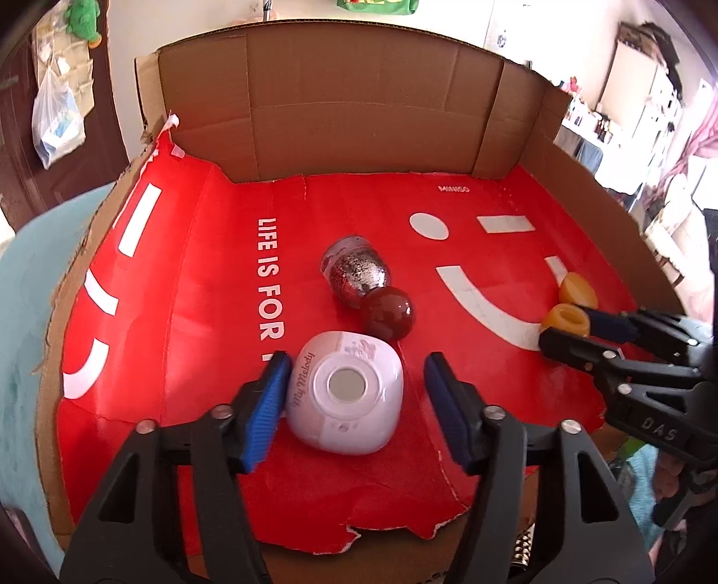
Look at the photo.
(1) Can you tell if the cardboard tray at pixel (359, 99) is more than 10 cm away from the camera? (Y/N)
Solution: Y.
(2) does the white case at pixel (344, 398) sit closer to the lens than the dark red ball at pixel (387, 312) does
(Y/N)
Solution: Y.
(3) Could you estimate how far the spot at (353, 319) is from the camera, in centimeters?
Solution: Approximately 14.6 cm.
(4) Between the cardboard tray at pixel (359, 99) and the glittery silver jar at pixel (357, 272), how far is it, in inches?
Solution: The distance is about 5.9 in.
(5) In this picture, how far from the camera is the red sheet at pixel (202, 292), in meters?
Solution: 0.134 m, roughly.
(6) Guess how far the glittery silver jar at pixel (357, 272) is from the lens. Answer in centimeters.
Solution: About 13.3 cm.
